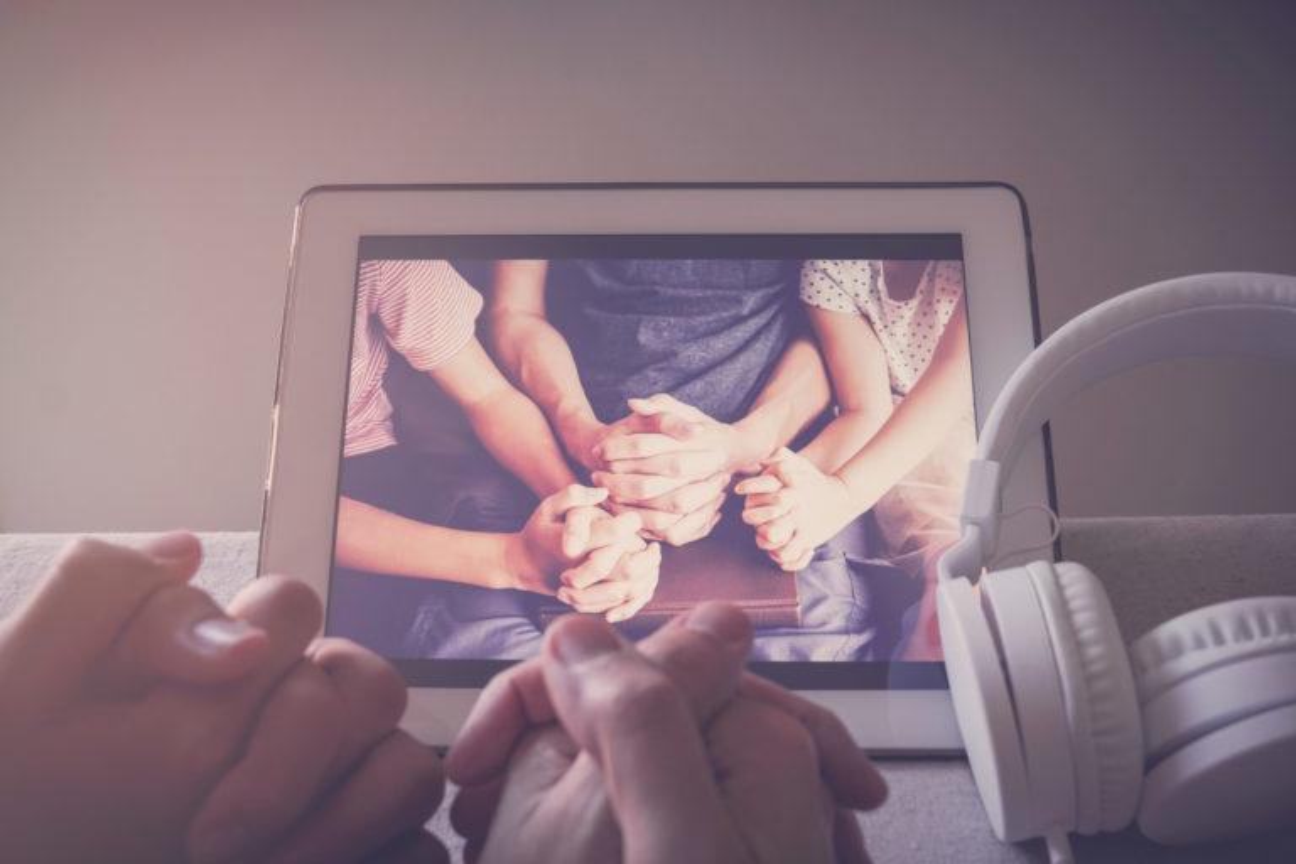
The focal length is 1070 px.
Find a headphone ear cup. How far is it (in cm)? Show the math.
Location: (1035, 699)
Edges: (1008, 571), (1058, 831)
Span in the image = √((1058 − 1008)² + (831 − 571)²) = 265 px
Actual span ≈ 6.2 cm
Depth = focal length × actual span / span in the image = 1070 × 6.2 / 265 = 25.0 cm
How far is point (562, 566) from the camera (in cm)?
34.5
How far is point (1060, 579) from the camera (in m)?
0.269
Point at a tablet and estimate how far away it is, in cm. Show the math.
Location: (652, 421)
Edges: (274, 427), (1043, 434)
Span in the image = √((1043 − 274)² + (434 − 427)²) = 769 px
Actual span ≈ 26.0 cm
Depth = focal length × actual span / span in the image = 1070 × 26.0 / 769 = 36.2 cm
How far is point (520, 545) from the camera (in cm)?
34.8
